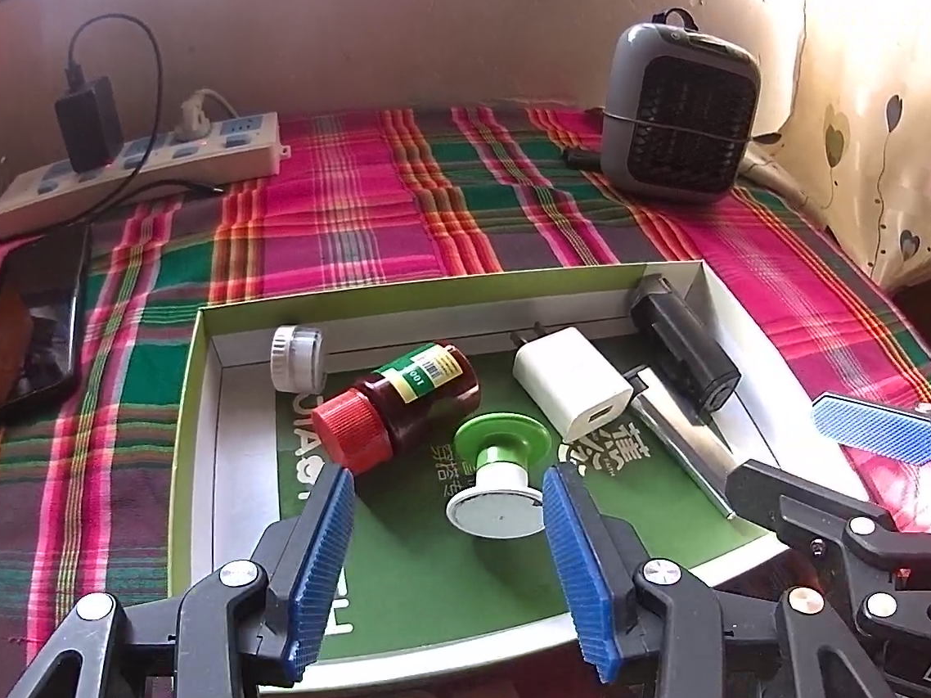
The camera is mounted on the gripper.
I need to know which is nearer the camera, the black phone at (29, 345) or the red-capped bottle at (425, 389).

The red-capped bottle.

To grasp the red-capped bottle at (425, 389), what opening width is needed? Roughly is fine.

1 inch.

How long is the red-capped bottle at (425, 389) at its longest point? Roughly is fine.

2 inches.

